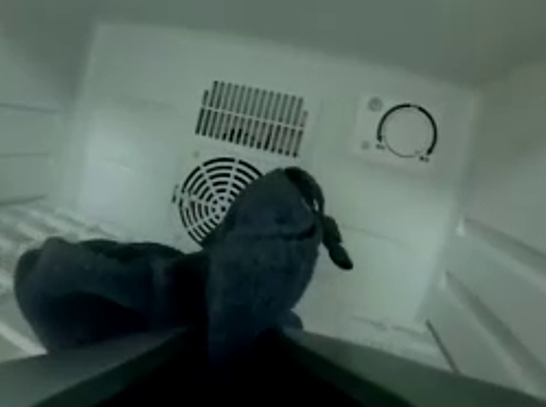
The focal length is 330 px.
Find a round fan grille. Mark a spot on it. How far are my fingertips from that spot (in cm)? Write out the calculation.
Where the fingertips would meet: pixel (215, 320), depth ≈ 10.7 cm
Round fan grille: pixel (211, 191), depth ≈ 26.2 cm
Ahead = object depth − fingertip depth = 26.2 − 10.7 = 15.5 cm
Right of the fingertips ≈ -1.3 cm
Down from the fingertips ≈ -3.2 cm
Distance = √(ahead² + right² + down²) = √(15.5² + (-1.3)² + (-3.2)²) = 15.9 cm
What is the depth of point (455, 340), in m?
0.17
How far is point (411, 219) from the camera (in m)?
0.23
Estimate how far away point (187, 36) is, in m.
0.27
